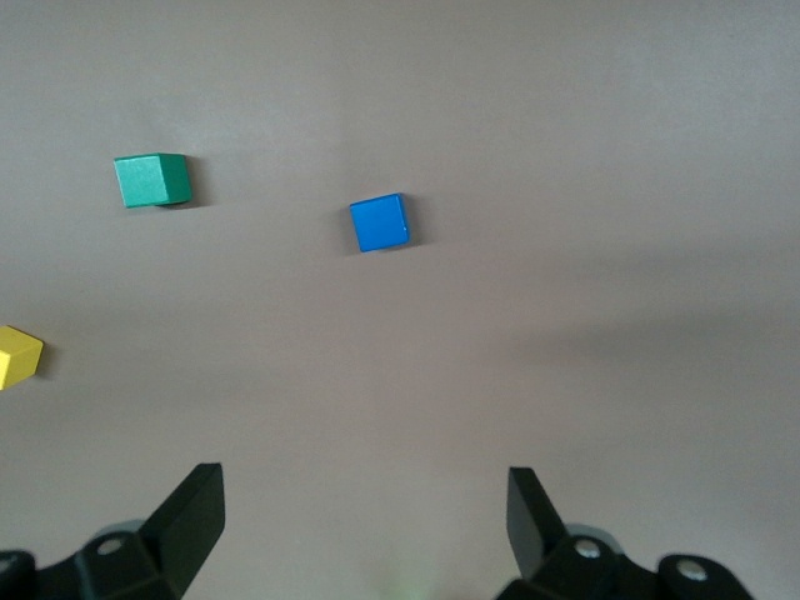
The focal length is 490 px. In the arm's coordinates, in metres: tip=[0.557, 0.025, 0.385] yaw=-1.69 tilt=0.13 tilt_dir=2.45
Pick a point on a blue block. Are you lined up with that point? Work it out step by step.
Blue block: at (379, 218)
Going straight down, the gripper lands at: (415, 276)
Error right in the image ≈ -0.033 m
Error up in the image ≈ 0.068 m
Image right, in the arm's axes = (cos(yaw), sin(yaw)) = (cos(-1.69), sin(-1.69)) = (-0.119, -0.993)
Image up, in the arm's axes = (-sin(yaw), cos(yaw)) = (0.993, -0.119)
Move = error right × image right + error up × image up = -0.033 × (-0.119, -0.993) + 0.068 × (0.993, -0.119) = (0.071, 0.025) m
Goal = tip + move = (0.557, 0.025) + (0.071, 0.025) = (0.628, 0.050) m
Length of the move = √(0.071² + 0.025²) = 0.075 m
Lined up (within 0.02 m)? 0.075 ≥ 0.02, so no
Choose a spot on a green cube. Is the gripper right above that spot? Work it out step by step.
Green cube: at (154, 180)
Going straight down, the gripper lands at: (415, 276)
Error right in the image ≈ -0.260 m
Error up in the image ≈ 0.108 m
Image right, in the arm's axes = (cos(yaw), sin(yaw)) = (cos(-1.69), sin(-1.69)) = (-0.119, -0.993)
Image up, in the arm's axes = (-sin(yaw), cos(yaw)) = (0.993, -0.119)
Move = error right × image right + error up × image up = -0.260 × (-0.119, -0.993) + 0.108 × (0.993, -0.119) = (0.138, 0.245) m
Goal = tip + move = (0.557, 0.025) + (0.138, 0.245) = (0.695, 0.270) m
Length of the move = √(0.138² + 0.245²) = 0.281 m
Lined up (within 0.02 m)? 0.281 ≥ 0.02, so no
